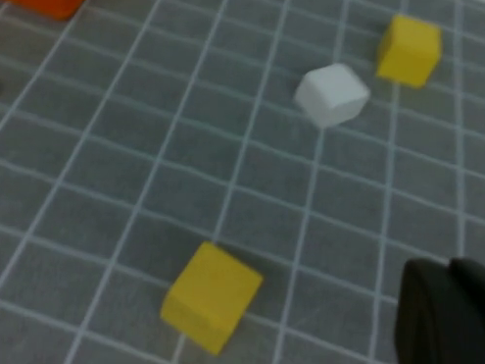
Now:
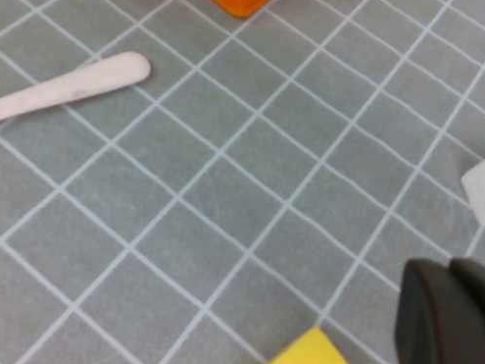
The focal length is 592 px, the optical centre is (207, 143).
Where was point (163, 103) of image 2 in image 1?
[18, 108]
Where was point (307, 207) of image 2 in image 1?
[175, 157]
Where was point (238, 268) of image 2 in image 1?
[131, 222]
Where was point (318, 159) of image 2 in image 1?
[174, 116]
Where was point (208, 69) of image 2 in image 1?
[50, 68]
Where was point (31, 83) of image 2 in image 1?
out of view
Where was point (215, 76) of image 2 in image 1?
[58, 73]
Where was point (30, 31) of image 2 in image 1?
out of view
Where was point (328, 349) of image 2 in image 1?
[223, 251]
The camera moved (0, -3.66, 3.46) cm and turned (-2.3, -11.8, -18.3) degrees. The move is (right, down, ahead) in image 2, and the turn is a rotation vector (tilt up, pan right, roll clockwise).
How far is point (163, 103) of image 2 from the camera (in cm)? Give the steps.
Match in image 1: (18, 108)
Lens distortion: small
Without the rotation = (18, 108) rotated by (2.3, 11.8, 18.3) degrees = (166, 50)
Shift in y = 50 - 103 = -53 px
Pixels from centre = 50 - 143 = -93 px
Depth = (focal length * move down - pixels from centre * move ahead) / shift = (592 * (-3.66) - (-93) * 3.46) / (-53) = (-2166.72 - (-321.78)) / (-53) = -1844.94 / (-53) = 34.8 cm
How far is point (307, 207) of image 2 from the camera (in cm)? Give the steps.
Match in image 1: (175, 157)
Lens distortion: small
Without the rotation = (175, 157) rotated by (2.3, 11.8, 18.3) degrees = (297, 142)
Shift in y = 142 - 207 = -65 px
Pixels from centre = 142 - 143 = -1 px
Depth = (focal length * move down - pixels from centre * move ahead) / shift = (592 * (-3.66) - (-1) * 3.46) / (-65) = (-2166.72 - (-3.46)) / (-65) = -2163.26 / (-65) = 33.3 cm
